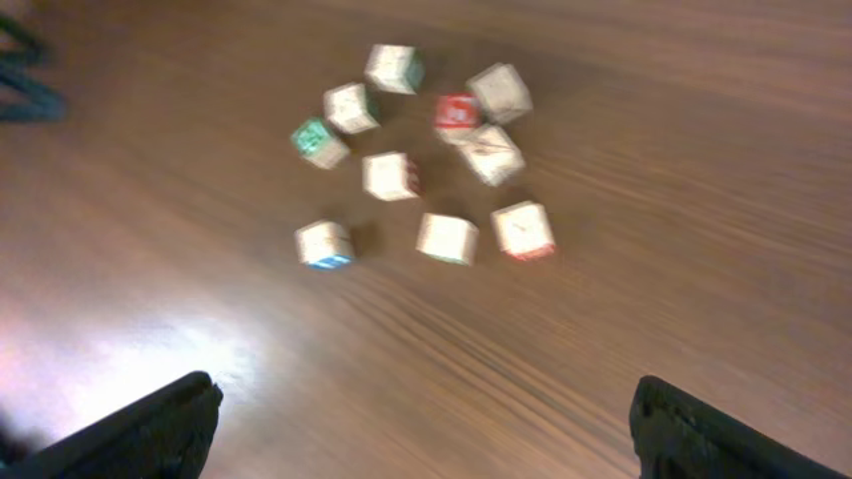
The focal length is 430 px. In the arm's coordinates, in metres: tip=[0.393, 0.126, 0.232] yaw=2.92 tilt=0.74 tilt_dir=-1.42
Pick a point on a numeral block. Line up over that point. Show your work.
Numeral block: pixel (522, 226)
Where the gripper would land: (528, 364)
Gap right in the image ≈ 0.004 m
Gap up in the image ≈ 0.095 m
Image right, in the arm's axes = (cos(yaw), sin(yaw)) = (cos(2.92), sin(2.92)) = (-0.976, 0.220)
Image up, in the arm's axes = (-sin(yaw), cos(yaw)) = (-0.220, -0.976)
Move = gap right × image right + gap up × image up = 0.004 × (-0.976, 0.220) + 0.095 × (-0.220, -0.976) = (-0.025, -0.092) m
New position = tip + move = (0.393, 0.126) + (-0.025, -0.092) = (0.368, 0.034) m
Length of the move = √((-0.025)² + (-0.092)²) = 0.095 m
Already lined up (within 0.02 m)? 0.095 ≥ 0.02, so no
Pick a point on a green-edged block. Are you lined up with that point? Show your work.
Green-edged block: pixel (312, 135)
Where the gripper would land: (528, 364)
Gap right in the image ≈ -0.178 m
Gap up in the image ≈ 0.199 m
Image right, in the arm's axes = (cos(yaw), sin(yaw)) = (cos(2.92), sin(2.92)) = (-0.976, 0.220)
Image up, in the arm's axes = (-sin(yaw), cos(yaw)) = (-0.220, -0.976)
Move = gap right × image right + gap up × image up = -0.178 × (-0.976, 0.220) + 0.199 × (-0.220, -0.976) = (0.130, -0.233) m
New position = tip + move = (0.393, 0.126) + (0.130, -0.233) = (0.523, -0.107) m
Length of the move = √(0.130² + (-0.233)²) = 0.267 m
Lined up (within 0.02 m)? 0.267 ≥ 0.02, so no
